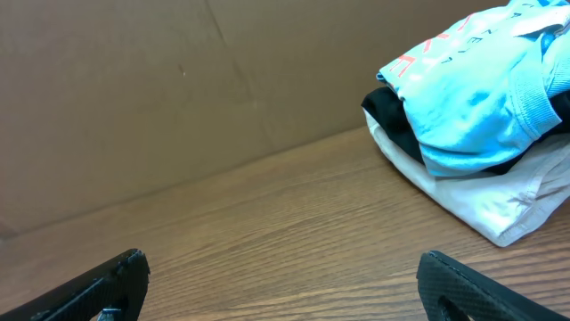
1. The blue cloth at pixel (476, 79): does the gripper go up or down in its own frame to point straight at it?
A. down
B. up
B
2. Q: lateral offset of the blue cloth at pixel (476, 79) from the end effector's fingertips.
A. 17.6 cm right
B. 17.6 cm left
A
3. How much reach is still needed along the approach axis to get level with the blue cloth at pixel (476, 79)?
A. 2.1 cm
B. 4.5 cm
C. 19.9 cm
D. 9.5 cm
C
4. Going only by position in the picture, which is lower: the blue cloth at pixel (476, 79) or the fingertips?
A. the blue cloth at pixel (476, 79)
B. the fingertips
B
